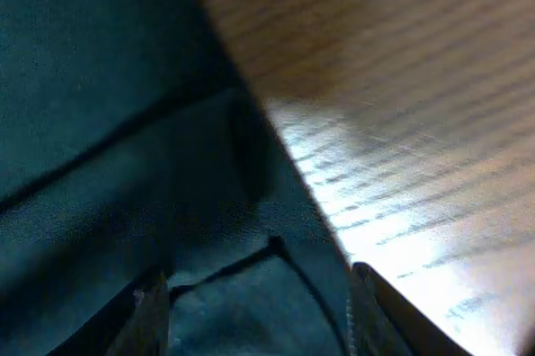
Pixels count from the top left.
Distance from the jaw tips to the dark cloth at pixel 66,161 along the approach axis?
approximately 0.044 m
How far left or right of the fingertips is the dark cloth at pixel 66,161?
0.059 m to the left
